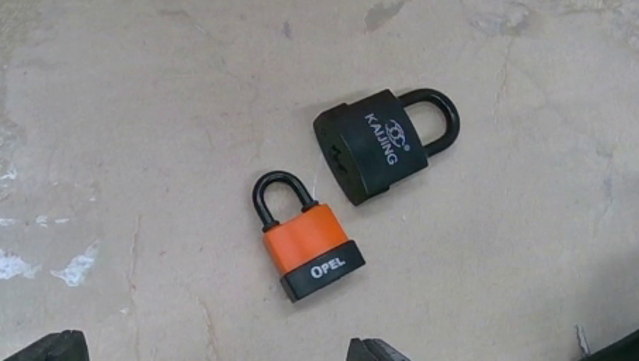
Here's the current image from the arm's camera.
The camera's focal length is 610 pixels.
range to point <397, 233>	37.3 cm
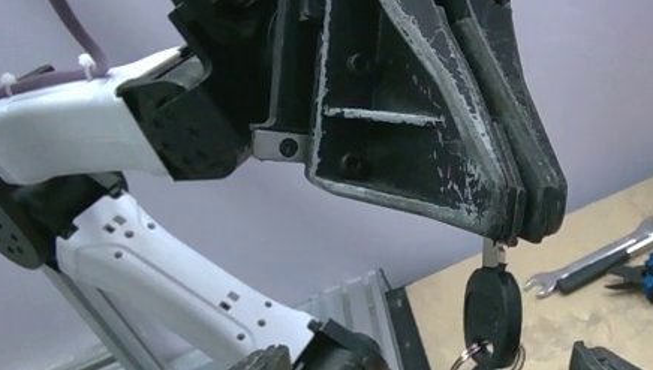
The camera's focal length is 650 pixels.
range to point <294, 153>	21.5 cm
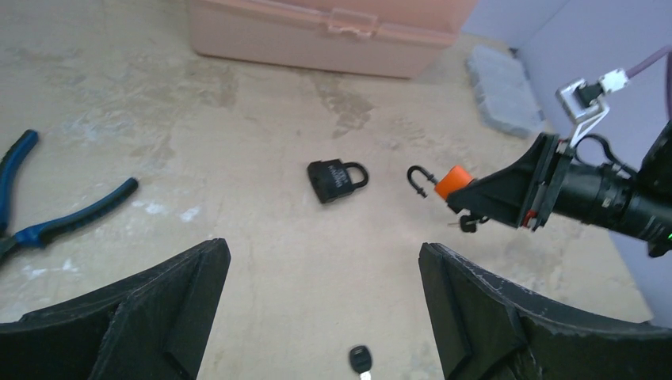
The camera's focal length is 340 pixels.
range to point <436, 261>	12.5 cm
